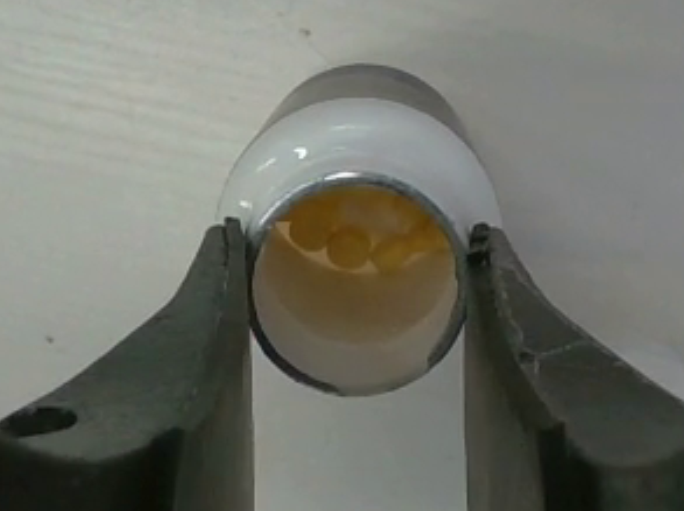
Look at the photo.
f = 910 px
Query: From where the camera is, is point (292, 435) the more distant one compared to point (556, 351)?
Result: yes
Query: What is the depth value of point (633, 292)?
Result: roughly 23 centimeters
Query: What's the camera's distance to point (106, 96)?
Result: roughly 23 centimeters
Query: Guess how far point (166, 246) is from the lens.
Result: roughly 24 centimeters
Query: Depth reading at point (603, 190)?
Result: roughly 23 centimeters
